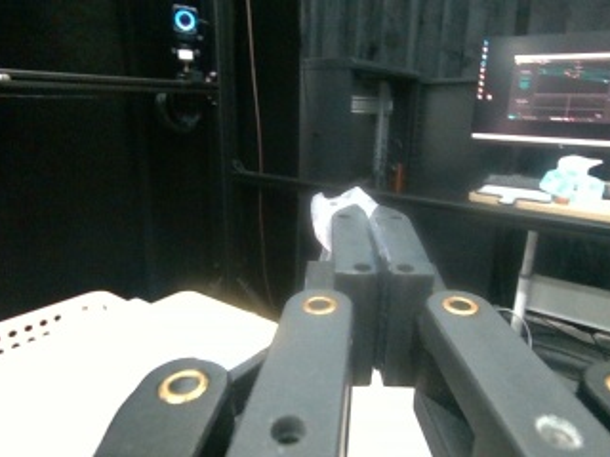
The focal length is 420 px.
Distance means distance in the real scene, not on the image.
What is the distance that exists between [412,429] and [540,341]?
1.527 meters

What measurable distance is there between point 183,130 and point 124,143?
8.59 inches

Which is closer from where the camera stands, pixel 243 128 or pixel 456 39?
pixel 243 128

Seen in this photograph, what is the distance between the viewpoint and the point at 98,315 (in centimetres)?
53.8

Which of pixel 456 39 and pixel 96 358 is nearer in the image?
pixel 96 358

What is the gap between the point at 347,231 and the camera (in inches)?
3.95

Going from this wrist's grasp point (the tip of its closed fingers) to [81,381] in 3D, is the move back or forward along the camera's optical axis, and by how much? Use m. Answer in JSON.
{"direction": "forward", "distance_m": 0.383}

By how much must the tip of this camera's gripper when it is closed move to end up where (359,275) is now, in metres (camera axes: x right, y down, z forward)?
(-0.006, 0.003, -0.031)

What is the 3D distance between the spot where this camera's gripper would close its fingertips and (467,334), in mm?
49

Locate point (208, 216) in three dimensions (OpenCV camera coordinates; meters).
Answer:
(-0.360, -0.047, 1.594)

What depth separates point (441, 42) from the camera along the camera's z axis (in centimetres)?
194.4

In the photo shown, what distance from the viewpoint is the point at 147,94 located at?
4.417 ft

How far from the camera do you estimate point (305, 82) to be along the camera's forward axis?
61.03 inches

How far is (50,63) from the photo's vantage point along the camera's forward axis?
116.4 centimetres

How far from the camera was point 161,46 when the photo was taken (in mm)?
1380

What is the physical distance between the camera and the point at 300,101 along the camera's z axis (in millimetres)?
1448

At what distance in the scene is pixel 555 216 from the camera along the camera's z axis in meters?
0.977

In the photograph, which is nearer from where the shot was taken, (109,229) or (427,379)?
(427,379)

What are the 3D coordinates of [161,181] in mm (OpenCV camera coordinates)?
(-484, -158, 1437)

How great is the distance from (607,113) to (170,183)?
148.0 cm

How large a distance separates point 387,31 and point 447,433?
2302 mm

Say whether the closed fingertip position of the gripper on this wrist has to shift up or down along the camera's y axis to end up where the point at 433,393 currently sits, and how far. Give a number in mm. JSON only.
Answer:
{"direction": "down", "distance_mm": 23}

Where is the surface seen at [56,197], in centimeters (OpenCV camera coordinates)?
(-67.5, -8.6, 117.1)

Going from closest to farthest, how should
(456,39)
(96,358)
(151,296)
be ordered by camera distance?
(96,358)
(151,296)
(456,39)

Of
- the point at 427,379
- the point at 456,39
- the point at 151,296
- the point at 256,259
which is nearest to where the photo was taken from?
the point at 427,379

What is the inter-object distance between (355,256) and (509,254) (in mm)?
1748

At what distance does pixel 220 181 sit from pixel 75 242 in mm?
506
